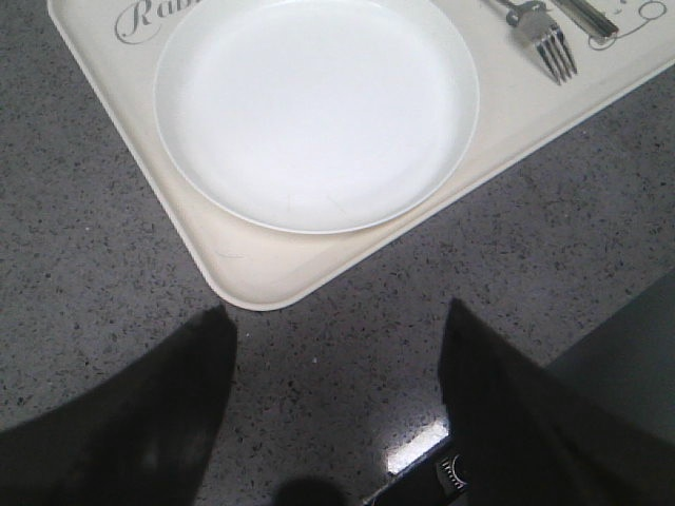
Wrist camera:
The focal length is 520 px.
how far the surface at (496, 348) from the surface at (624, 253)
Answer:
Close to 0.228 m.
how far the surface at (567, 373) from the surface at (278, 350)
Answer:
Close to 0.144 m.
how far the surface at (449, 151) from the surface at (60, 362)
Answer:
Close to 0.232 m.
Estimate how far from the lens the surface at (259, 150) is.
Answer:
Approximately 0.301 m.
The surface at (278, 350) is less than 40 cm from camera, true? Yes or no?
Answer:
yes
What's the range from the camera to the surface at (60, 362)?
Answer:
About 0.256 m from the camera.
